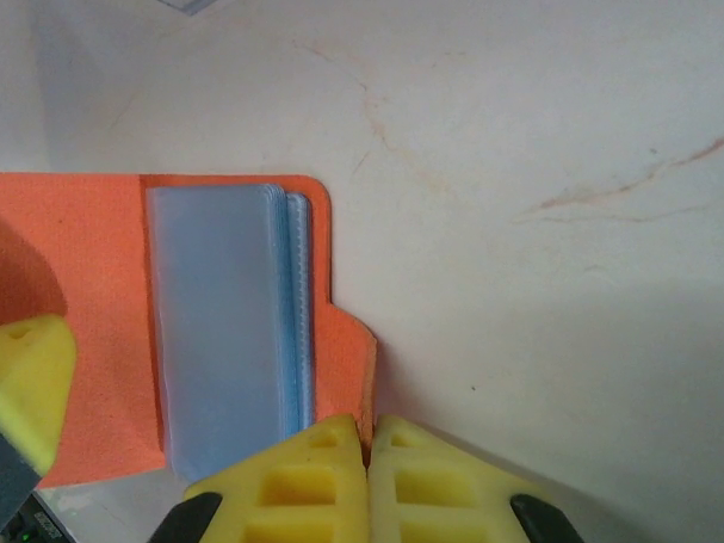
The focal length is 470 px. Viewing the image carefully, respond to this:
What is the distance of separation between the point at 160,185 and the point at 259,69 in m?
0.048

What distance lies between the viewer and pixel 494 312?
0.283 feet

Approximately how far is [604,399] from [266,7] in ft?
0.369

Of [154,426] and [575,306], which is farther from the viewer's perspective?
[154,426]

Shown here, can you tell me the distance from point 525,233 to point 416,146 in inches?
1.08

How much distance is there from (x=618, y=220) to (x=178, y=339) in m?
0.118

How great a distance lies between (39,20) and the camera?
0.213 m

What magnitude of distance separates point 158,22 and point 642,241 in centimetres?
15.1

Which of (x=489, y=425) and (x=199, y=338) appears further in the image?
(x=199, y=338)

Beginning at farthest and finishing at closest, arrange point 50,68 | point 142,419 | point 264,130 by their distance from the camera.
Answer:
point 50,68 → point 142,419 → point 264,130

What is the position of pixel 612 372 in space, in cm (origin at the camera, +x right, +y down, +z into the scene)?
(4.0, 1.6, 7.4)

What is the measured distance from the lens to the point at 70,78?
20.0cm

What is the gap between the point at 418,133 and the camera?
3.59 inches

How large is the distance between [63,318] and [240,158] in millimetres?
70

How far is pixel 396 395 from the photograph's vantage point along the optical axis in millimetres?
104

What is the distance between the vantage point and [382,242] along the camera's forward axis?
101 mm

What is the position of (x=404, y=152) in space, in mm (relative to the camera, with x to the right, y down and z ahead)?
(9, -24, 94)

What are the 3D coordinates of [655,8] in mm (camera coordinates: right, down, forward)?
(40, -36, 64)

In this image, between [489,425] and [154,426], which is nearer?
[489,425]

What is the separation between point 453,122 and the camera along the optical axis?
0.086m

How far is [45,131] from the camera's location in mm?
230

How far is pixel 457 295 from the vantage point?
9.1 cm

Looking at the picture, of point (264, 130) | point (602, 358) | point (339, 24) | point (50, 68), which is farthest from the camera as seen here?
point (50, 68)
